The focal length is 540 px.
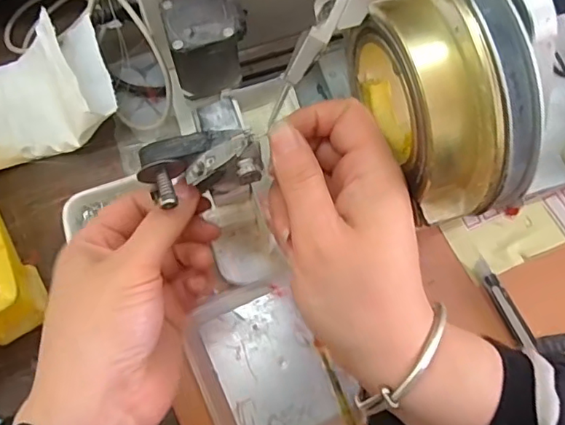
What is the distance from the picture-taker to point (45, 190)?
396 mm

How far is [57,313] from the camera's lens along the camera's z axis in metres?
0.248

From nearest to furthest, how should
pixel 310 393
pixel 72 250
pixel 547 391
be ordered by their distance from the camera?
1. pixel 547 391
2. pixel 72 250
3. pixel 310 393

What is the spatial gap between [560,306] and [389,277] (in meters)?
0.204

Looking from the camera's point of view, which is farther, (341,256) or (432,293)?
(432,293)

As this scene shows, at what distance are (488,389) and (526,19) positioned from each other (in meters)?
0.150

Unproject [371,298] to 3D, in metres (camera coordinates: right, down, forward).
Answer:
(0.036, 0.035, 0.230)

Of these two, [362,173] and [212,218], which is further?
[212,218]

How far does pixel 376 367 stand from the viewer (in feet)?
0.778

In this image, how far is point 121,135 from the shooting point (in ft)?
1.352

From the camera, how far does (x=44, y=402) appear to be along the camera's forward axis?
22.8 cm

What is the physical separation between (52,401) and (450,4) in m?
0.228

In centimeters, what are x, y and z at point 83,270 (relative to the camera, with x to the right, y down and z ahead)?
(-9.6, 2.7, 25.7)

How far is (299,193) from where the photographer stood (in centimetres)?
24.0

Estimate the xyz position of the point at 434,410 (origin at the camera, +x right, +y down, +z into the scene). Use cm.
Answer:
(6.3, 8.2, 24.0)

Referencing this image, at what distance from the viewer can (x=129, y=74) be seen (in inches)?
16.82

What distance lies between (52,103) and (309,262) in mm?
277

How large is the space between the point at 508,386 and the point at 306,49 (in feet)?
0.549

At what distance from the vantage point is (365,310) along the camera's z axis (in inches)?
9.09

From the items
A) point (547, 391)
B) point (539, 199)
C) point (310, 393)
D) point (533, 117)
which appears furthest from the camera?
point (539, 199)

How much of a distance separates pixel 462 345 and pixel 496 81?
0.374 ft

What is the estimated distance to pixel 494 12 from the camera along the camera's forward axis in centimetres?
20.7

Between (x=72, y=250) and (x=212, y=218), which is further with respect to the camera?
(x=212, y=218)
